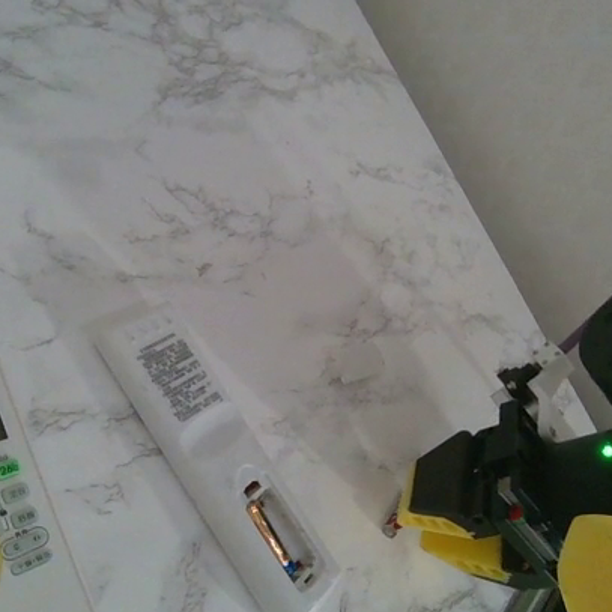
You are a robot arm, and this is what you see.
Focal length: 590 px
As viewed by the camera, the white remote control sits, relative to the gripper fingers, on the left.
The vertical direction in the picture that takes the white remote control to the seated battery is down.
